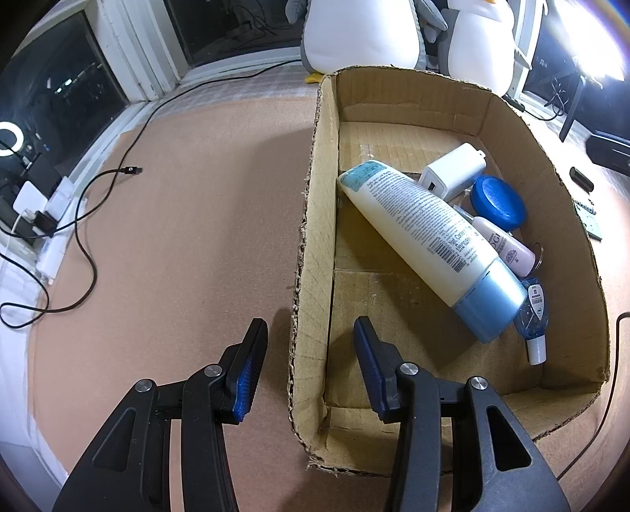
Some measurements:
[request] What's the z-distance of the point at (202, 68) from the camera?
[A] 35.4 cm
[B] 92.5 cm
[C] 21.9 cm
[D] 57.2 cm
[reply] A
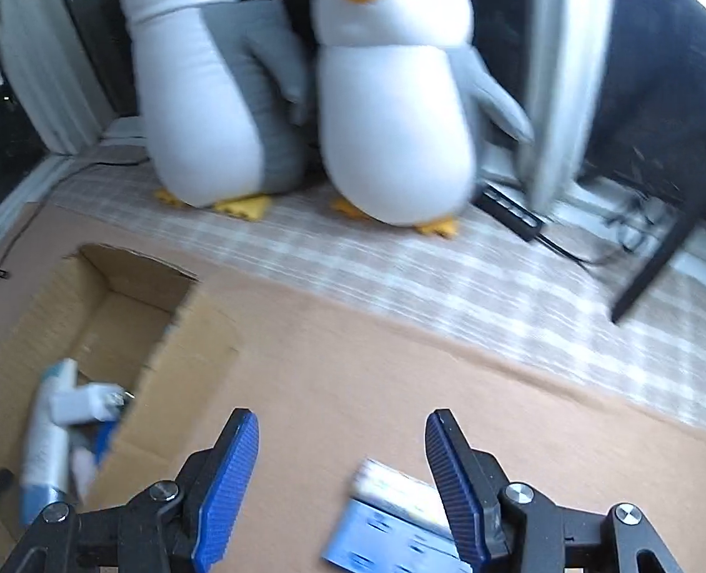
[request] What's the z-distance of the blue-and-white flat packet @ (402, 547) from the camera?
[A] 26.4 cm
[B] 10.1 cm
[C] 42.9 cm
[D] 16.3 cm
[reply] D
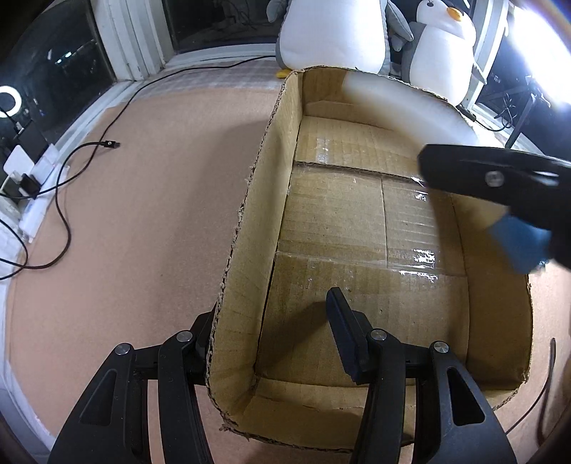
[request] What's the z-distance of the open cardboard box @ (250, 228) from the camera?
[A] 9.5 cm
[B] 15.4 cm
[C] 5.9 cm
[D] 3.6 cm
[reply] A
